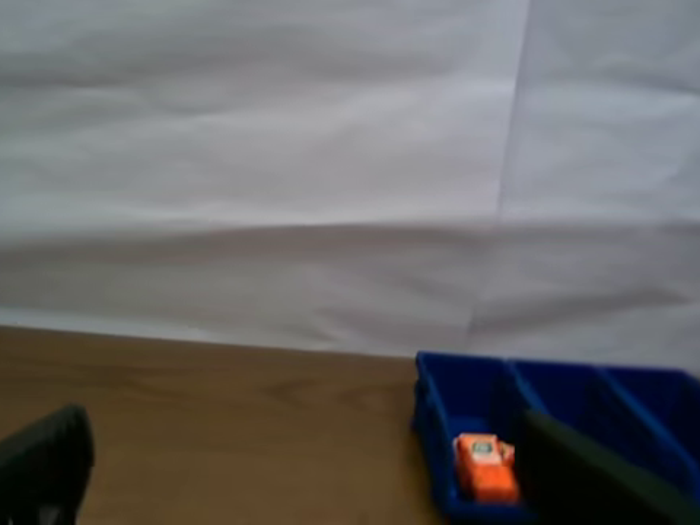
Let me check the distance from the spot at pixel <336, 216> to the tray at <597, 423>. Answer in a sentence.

The vector from the spot at pixel <336, 216> to the tray at <597, 423> has a length of 14.4 inches.

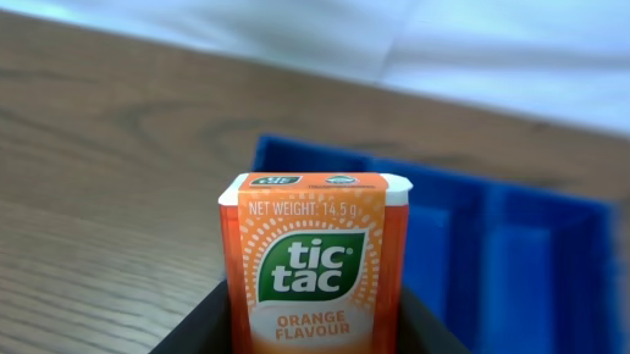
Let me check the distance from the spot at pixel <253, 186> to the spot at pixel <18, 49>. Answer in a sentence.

The vector from the spot at pixel <253, 186> to the spot at pixel <18, 49> has a length of 19.2 inches.

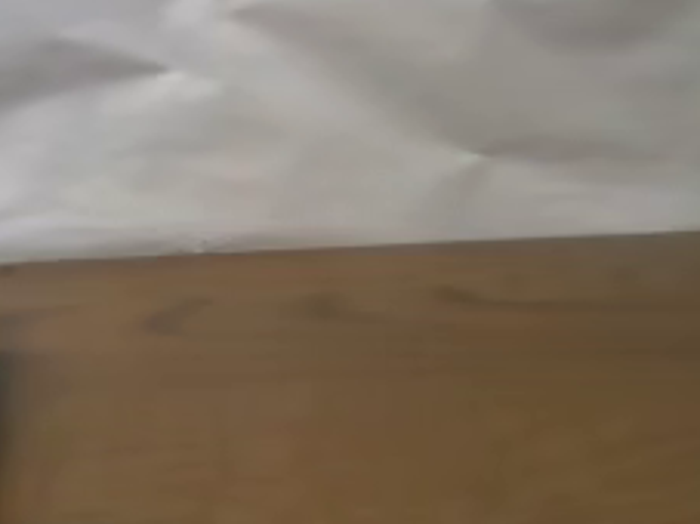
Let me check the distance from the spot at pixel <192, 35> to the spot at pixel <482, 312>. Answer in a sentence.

The vector from the spot at pixel <192, 35> to the spot at pixel <482, 312> has a length of 8.7 inches.

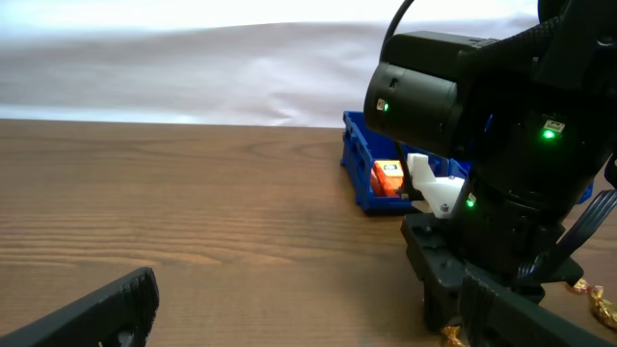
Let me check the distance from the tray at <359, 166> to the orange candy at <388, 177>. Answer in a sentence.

The vector from the tray at <359, 166> to the orange candy at <388, 177> has a length of 1.6 inches.

